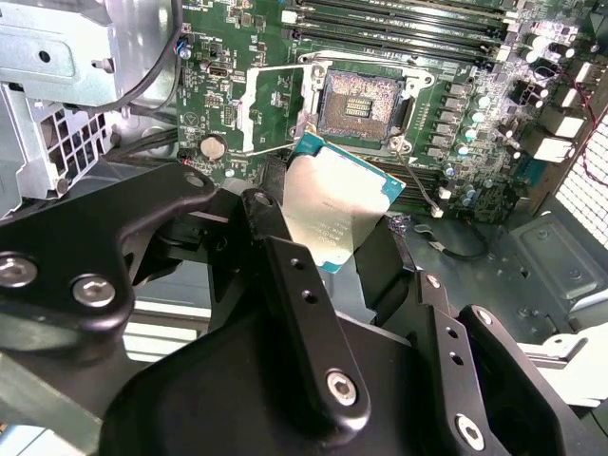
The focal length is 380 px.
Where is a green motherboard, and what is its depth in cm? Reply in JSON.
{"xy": [452, 90], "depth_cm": 28.1}
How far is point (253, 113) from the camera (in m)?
0.301
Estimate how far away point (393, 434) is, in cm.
6.7
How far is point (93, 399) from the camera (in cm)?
5.6
